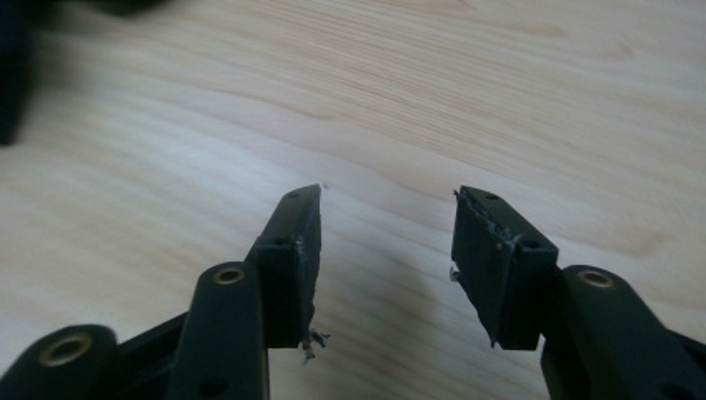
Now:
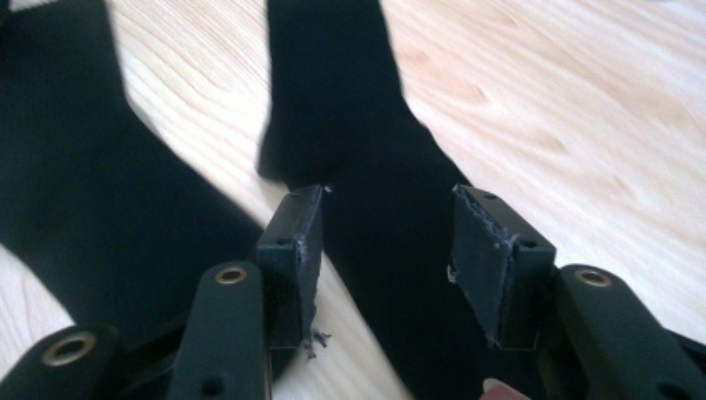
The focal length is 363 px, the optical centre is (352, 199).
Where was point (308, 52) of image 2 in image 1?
out of view
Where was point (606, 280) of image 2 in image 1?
on the gripper
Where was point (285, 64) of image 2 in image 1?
out of view
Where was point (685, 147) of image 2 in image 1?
out of view
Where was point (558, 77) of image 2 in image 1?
out of view
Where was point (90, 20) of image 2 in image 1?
out of view
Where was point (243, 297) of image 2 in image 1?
on the gripper
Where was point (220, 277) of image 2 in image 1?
on the gripper
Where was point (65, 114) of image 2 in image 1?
out of view
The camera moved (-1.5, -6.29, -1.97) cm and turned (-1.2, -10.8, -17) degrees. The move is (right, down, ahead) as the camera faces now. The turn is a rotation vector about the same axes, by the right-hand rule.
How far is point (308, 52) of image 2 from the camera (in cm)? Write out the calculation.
In image 1: out of view, so can't triangulate
Estimated depth: about 21.9 cm
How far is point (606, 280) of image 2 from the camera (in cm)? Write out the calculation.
In image 1: it moves with the camera, so can't triangulate
Estimated depth: about 6.6 cm
